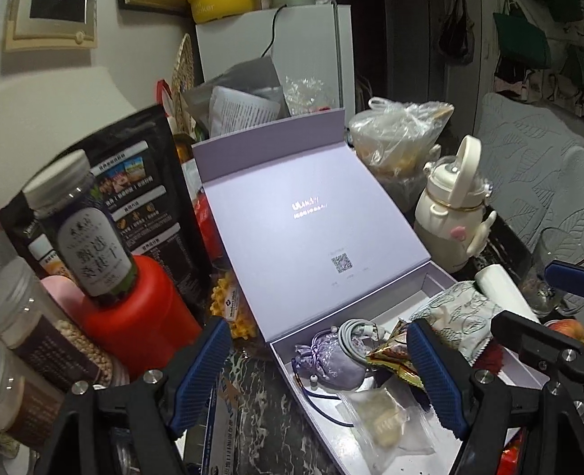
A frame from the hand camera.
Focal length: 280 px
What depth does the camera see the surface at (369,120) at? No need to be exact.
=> about 390 mm
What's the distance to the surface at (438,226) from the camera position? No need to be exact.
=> about 314 mm
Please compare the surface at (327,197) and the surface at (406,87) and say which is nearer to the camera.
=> the surface at (327,197)
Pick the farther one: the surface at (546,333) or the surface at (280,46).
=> the surface at (280,46)
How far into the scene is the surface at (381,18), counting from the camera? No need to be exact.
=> about 2591 mm
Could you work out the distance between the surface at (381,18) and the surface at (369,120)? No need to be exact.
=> about 3569 mm
